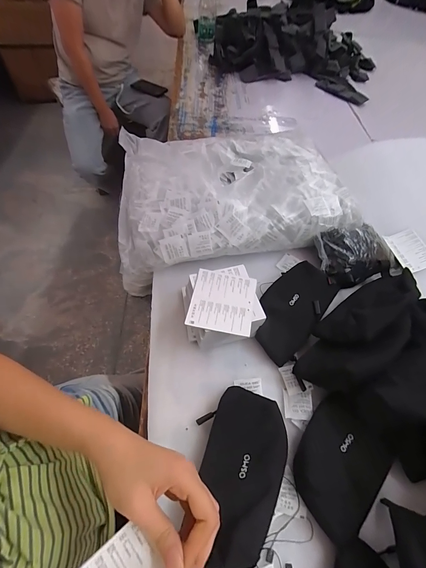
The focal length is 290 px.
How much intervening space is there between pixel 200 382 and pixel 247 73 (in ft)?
3.852

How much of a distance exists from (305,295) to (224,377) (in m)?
0.187

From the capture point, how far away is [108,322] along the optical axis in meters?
1.328

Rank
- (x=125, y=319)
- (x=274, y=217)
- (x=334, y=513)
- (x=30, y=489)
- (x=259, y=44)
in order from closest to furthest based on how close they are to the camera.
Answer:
(x=30, y=489) → (x=334, y=513) → (x=274, y=217) → (x=259, y=44) → (x=125, y=319)

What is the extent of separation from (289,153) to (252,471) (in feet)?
1.958

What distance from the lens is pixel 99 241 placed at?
167.7cm

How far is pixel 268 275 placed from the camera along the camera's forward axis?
0.547m

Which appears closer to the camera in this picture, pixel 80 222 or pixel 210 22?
pixel 210 22

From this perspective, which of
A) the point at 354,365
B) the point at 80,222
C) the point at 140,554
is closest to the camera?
the point at 140,554

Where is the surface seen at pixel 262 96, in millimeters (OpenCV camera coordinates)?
(181, -678, 1053)

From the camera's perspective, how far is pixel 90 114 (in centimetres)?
133.6

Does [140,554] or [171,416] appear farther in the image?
[171,416]

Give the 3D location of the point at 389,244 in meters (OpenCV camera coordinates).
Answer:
(0.360, -0.081, 0.592)

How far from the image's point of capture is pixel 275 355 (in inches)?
17.93

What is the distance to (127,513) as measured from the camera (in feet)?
0.783

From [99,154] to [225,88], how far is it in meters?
0.677

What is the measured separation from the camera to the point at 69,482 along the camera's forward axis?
309mm

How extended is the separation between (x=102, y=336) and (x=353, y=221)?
3.651ft

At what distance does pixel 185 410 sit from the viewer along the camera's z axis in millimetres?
401

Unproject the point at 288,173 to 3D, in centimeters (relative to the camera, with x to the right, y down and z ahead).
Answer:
(15.6, -22.8, 60.1)

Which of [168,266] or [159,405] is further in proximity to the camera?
[168,266]

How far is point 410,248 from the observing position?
1.956 ft

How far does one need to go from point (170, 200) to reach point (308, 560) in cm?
52.9
